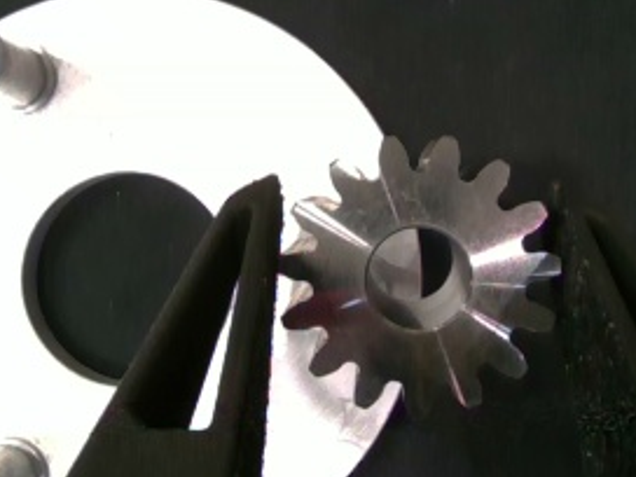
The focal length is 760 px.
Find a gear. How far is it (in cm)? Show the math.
Location: (419, 326)
Opposite edges: (420, 162), (420, 410)
Size in pixels = 410 - 162 = 248 px
Physical size ~ 4.2 cm
Distance from the camera = focal length * physical size / size in pixels = 760 * 4.2 / 248 = 12.9 cm
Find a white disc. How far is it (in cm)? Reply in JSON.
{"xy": [199, 101], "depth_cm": 17.7}
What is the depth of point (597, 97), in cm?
18.0
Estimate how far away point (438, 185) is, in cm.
12.7
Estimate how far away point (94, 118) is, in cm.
17.7
